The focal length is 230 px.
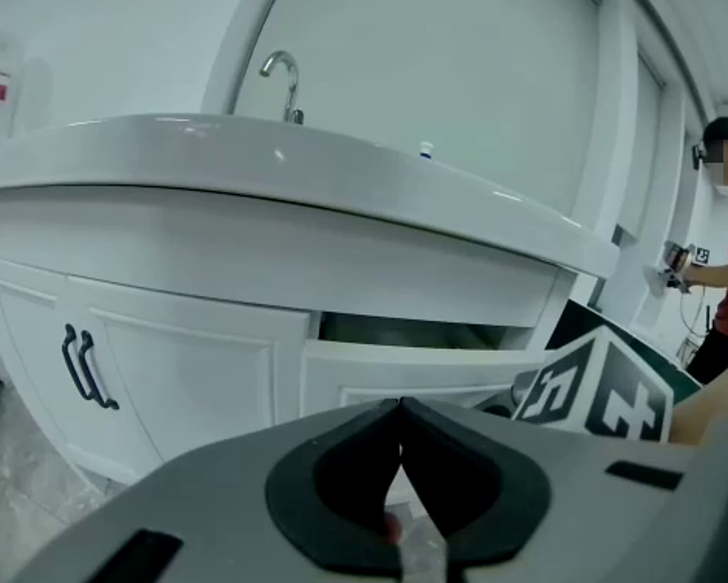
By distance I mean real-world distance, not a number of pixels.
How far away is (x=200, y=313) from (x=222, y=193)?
10.7 centimetres

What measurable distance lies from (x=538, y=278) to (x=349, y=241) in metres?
0.214

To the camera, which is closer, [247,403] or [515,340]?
[247,403]

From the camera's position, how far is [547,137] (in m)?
0.723

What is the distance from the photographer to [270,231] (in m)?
0.176

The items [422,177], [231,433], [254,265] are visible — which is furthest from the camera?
[231,433]

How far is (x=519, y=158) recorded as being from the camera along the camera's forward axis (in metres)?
0.755

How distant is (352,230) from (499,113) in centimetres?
96.4

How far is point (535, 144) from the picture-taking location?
2.410ft

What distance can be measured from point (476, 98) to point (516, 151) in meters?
0.269

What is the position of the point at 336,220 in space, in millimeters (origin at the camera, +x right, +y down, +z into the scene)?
(-22, -55, 179)

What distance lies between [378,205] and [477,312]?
0.524 ft

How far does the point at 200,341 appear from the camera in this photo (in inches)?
8.03

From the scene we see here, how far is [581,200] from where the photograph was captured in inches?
32.15

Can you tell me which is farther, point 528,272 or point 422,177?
point 528,272

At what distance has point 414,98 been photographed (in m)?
0.645

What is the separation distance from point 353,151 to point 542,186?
111.7 cm

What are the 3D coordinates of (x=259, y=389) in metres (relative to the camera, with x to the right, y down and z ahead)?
(-0.112, 0.103, 0.232)

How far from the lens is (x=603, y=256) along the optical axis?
18.5 centimetres

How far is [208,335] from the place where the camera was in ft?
0.664

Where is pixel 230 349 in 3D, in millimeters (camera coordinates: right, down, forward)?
(-129, 55, 210)

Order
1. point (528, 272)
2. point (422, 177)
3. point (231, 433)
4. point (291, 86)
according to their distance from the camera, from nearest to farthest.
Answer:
point (422, 177)
point (528, 272)
point (231, 433)
point (291, 86)
